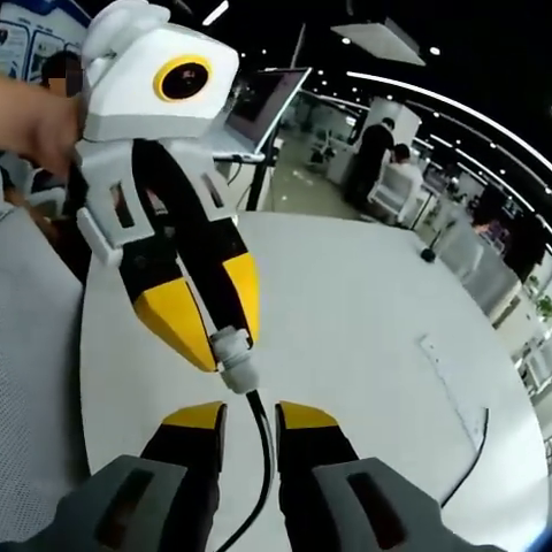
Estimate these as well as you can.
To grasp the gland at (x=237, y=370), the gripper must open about 1.6 cm.
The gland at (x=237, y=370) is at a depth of 10.8 cm.
